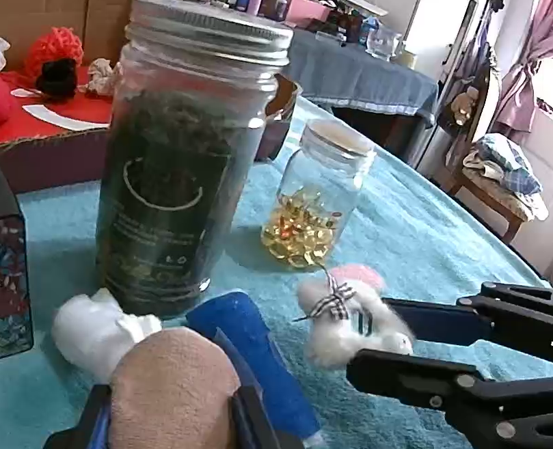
Input: I'd like the distance from the camera to the peach plush toy near (173, 419).
Output: 9.4 centimeters.
Input: Depth-wise, which is further back, the blue tube near (255, 358) or the point at (210, 61)?
Output: The blue tube near (255, 358).
Input: Find the distance between the point at (12, 415) and the camera.
Output: 11.1 centimeters.
Input: For this image, determine the depth of the point at (318, 124).
Output: 22.1 centimeters.
Input: How far back from the lens is the point at (116, 115)?
Output: 14.0 centimeters.
Input: Report the point-to-point distance between the blue tube near (255, 358) and the peach plush toy near (173, 419).
Output: 6.4 centimeters.
Input: Determine whether the point at (178, 378) is located at a distance greater than 14 centimeters from the camera.
Output: No.
Input: Depth reading at the point at (461, 403)?
Output: 12.8 centimeters.
